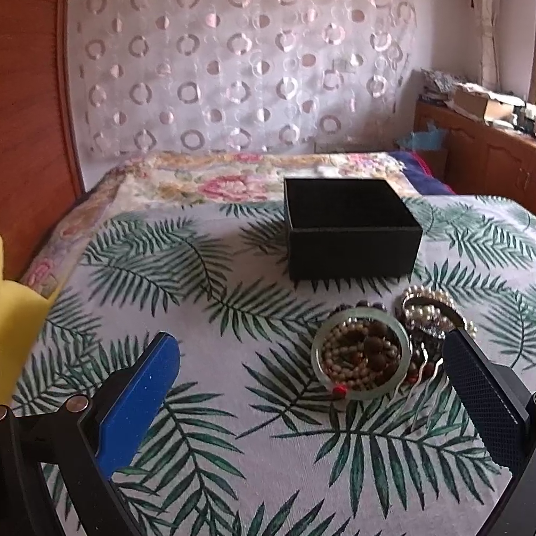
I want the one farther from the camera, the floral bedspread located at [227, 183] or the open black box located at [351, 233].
The floral bedspread lies farther out.

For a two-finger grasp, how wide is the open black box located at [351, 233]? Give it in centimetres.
Somewhere near 12.5 cm.

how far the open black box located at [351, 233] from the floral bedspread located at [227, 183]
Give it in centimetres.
roughly 104.4 cm

